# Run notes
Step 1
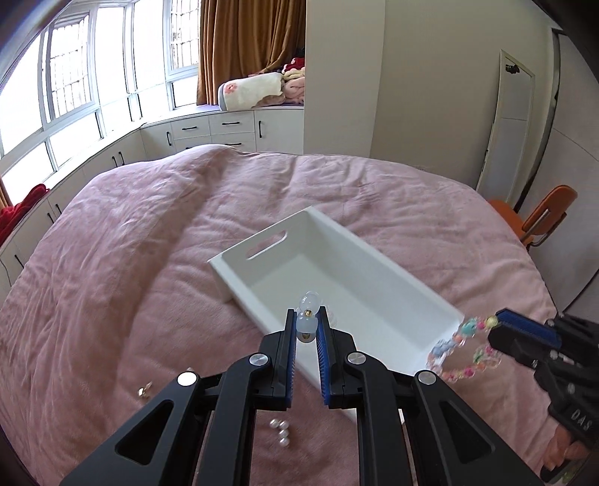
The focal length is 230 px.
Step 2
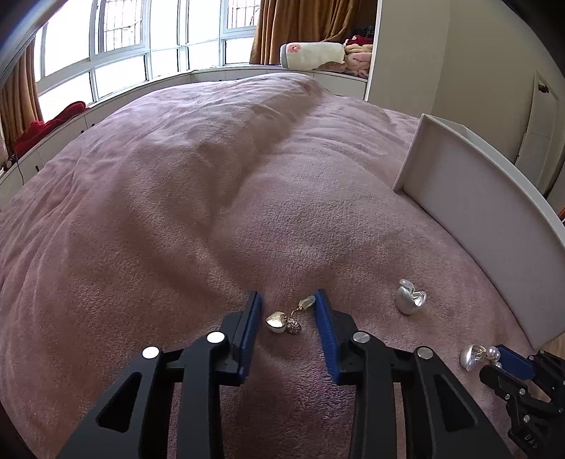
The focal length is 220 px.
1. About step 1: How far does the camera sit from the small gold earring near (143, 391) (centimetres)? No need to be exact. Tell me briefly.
It's roughly 22 centimeters from the lens.
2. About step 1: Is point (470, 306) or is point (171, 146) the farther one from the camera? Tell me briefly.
It would be point (171, 146).
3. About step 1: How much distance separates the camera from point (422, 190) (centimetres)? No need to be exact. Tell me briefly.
Its depth is about 59 centimeters.
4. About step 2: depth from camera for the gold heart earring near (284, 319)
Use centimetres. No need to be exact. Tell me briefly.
Its depth is about 11 centimeters.
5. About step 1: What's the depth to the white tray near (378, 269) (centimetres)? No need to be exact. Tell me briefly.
31 centimeters, roughly.
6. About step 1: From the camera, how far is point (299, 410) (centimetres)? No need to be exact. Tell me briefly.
It's 25 centimeters away.
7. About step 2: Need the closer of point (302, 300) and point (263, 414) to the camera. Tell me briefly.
Point (263, 414) is closer to the camera.
